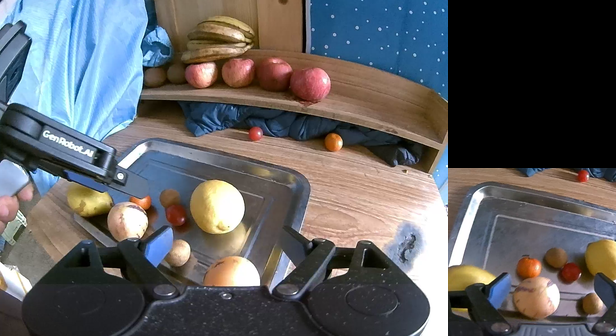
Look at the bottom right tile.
nearer the camera? the pale streaked round fruit at pixel x=536, y=298 or the cherry tomato at pixel x=570, y=272
Answer:
The pale streaked round fruit is nearer the lens.
Please work out how wide the cherry tomato at pixel x=570, y=272 is.
Answer:
Maybe 0.027 m.
Compare the depth of the steel tray at pixel x=472, y=220 and the yellow pear at pixel x=462, y=277. Which is farther?
Answer:
That's the steel tray.
